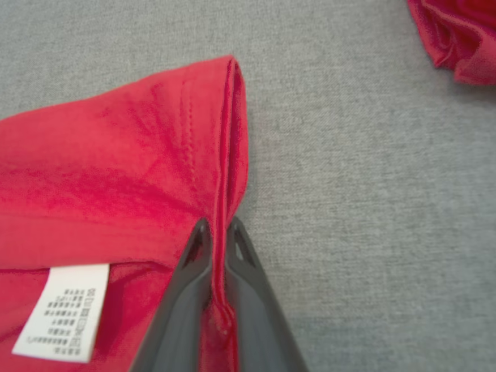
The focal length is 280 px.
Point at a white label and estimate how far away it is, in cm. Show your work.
Pixel: (58, 333)
Endpoints: (50, 359), (70, 266)
Size in pixels = √((70 - 50)² + (359 - 266)²) = 95 px
Physical size ≈ 3.1 cm
Distance = focal length × physical size / size in pixels = 280 × 3.1 / 95 = 9.1 cm
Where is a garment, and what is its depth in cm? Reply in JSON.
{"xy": [78, 184], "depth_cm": 11.6}
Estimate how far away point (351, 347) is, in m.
0.092
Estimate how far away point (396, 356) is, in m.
0.089
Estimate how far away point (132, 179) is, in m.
0.110
